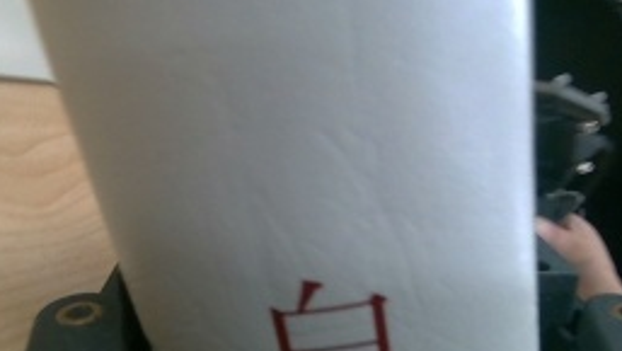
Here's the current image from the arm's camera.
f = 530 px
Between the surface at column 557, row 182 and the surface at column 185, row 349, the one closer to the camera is the surface at column 185, row 349.
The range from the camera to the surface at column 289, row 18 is 2 inches.
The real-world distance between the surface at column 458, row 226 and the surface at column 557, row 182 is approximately 10 inches.
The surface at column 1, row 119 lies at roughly 8 inches from the camera.
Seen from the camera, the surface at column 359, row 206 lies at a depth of 2 inches.
